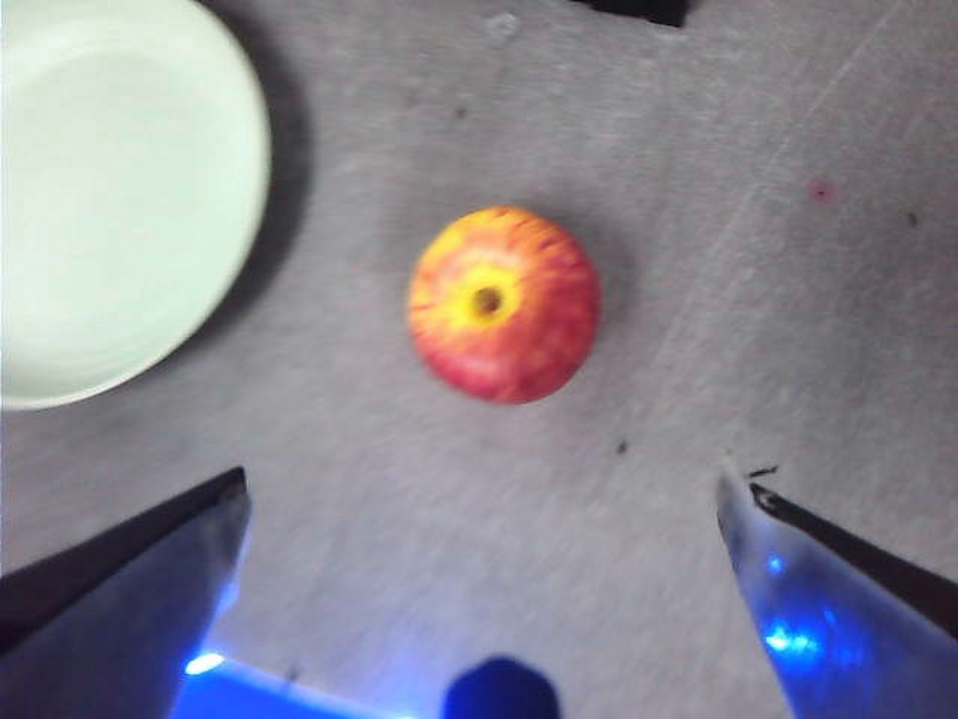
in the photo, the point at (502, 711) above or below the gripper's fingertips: Below.
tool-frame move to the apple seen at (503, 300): Right: 0.5 centimeters, up: 0.7 centimeters and forward: 10.8 centimeters.
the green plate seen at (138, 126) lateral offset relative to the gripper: Left: 16.8 centimeters.
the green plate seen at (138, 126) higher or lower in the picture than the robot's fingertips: Higher.
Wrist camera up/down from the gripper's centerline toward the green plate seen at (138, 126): Up.
